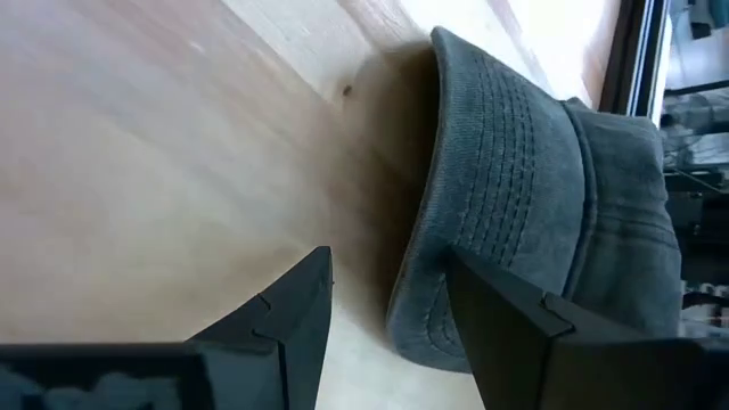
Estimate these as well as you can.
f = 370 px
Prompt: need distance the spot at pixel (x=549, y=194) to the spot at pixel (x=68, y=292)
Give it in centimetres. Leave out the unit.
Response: 13.7

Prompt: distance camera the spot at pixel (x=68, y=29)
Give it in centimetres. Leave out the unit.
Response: 7.6

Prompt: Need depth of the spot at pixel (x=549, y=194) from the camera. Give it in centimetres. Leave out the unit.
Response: 12.7

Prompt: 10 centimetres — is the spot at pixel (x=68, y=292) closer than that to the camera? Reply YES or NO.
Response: YES

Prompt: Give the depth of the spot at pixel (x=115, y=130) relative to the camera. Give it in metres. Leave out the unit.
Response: 0.081

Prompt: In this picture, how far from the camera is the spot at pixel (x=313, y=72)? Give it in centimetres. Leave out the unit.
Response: 11.6

